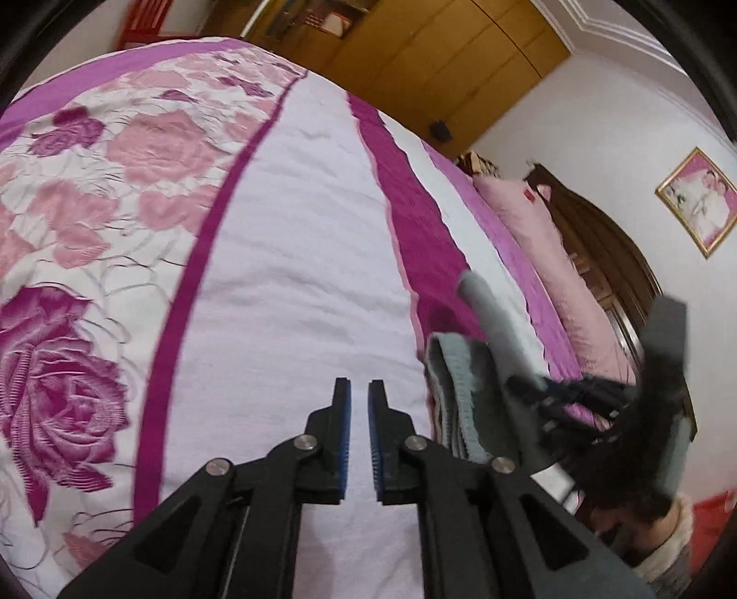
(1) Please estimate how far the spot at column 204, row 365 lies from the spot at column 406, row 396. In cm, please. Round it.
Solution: 16 centimetres
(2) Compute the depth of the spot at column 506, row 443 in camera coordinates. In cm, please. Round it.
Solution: 21 centimetres
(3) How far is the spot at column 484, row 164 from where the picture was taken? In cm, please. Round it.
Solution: 172 centimetres
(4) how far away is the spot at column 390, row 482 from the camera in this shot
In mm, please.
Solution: 66 millimetres
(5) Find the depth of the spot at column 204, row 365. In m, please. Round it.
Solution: 0.14 metres
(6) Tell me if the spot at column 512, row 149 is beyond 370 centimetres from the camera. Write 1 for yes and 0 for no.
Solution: 0
